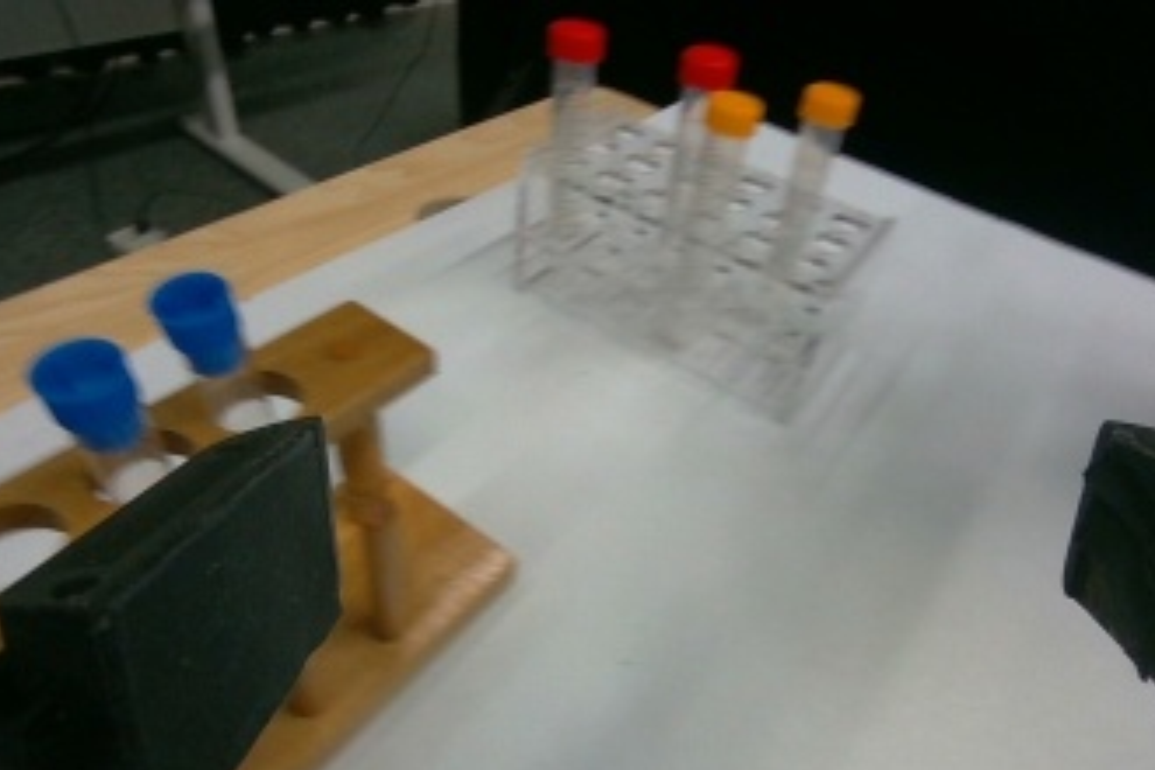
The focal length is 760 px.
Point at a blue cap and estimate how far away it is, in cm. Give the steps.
Pixel: (82, 376)
Opposite edges: (64, 343), (117, 449)
Size in pixels = sqrt((117 - 64)^2 + (449 - 343)^2) = 119 px
Physical size ≈ 2.2 cm
Distance from the camera = focal length * physical size / size in pixels = 760 * 2.2 / 119 = 14.1 cm
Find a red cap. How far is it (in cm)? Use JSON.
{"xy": [708, 61], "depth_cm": 30.3}
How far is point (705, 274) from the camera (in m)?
0.324
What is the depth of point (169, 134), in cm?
165.4
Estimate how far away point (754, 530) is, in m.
0.296
